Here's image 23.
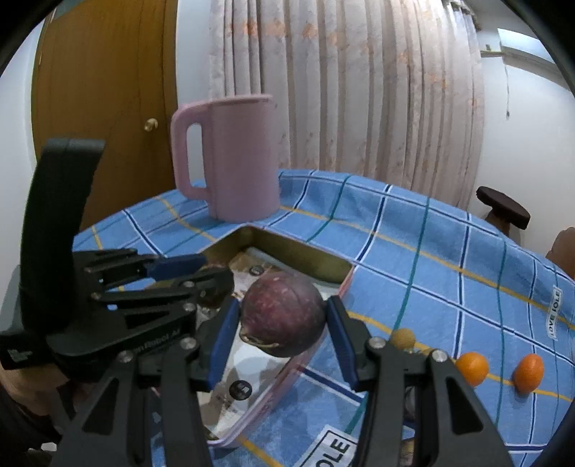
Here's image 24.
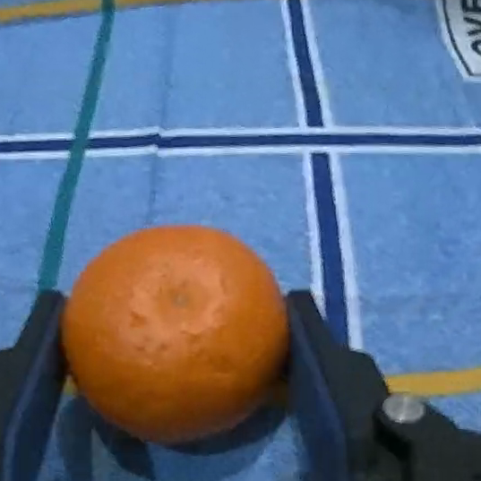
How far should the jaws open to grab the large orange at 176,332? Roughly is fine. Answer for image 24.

4 centimetres

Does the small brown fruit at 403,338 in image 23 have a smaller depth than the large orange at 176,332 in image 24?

No

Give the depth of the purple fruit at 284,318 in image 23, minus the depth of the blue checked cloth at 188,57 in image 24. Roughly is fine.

-10 centimetres

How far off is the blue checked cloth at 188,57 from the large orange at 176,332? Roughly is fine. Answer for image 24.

12 centimetres

